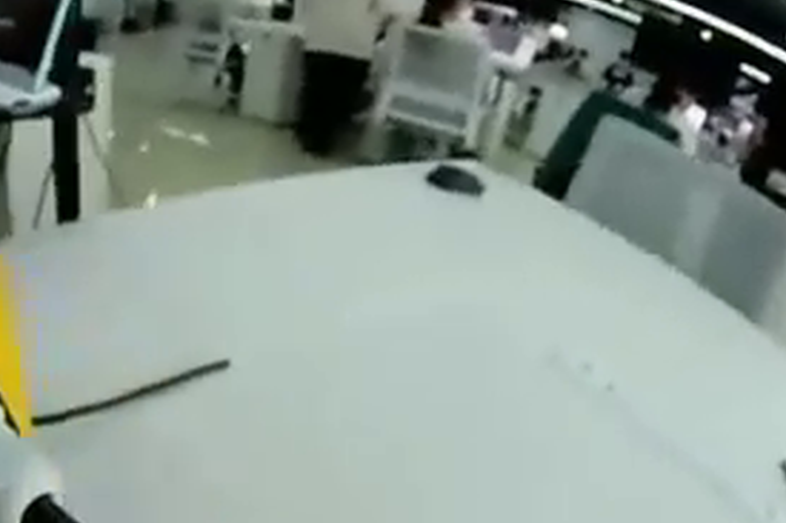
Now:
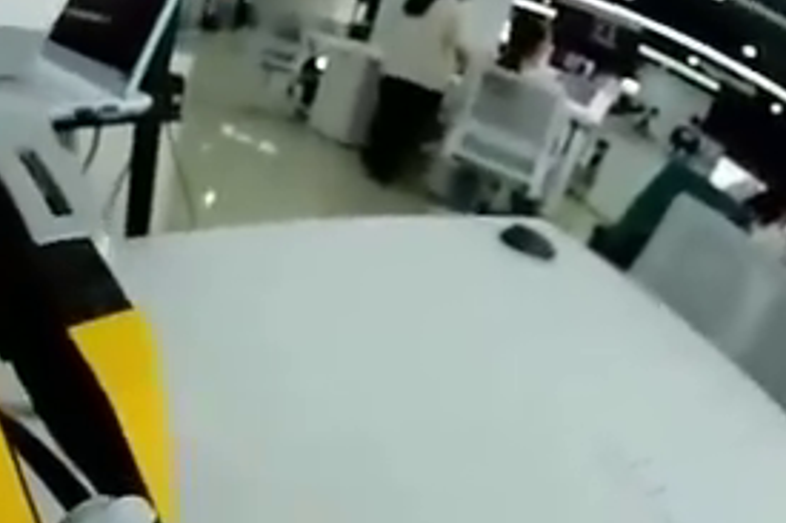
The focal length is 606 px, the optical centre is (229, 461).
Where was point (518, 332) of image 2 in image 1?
[451, 265]
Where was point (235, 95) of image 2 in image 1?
[163, 91]
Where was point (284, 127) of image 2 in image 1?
[215, 117]
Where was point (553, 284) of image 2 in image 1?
[483, 217]
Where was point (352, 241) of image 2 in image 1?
[277, 202]
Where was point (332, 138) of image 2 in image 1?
[264, 120]
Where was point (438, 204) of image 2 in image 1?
[377, 170]
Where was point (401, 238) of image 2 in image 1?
[327, 194]
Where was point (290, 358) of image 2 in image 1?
[220, 312]
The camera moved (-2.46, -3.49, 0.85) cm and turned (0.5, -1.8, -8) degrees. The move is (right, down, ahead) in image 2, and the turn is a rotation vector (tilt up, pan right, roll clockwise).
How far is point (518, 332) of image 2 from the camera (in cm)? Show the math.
Match in image 1: (451, 265)
Lens distortion: too large to triangulate
Estimated depth ≈ 61.8 cm
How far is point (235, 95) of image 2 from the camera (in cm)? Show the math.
Match in image 1: (163, 91)
Lens distortion: too large to triangulate
Estimated depth ≈ 420.1 cm
